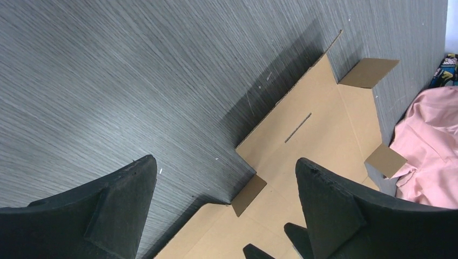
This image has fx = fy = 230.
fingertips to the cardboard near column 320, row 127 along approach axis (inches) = 6
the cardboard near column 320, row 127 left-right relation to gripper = right
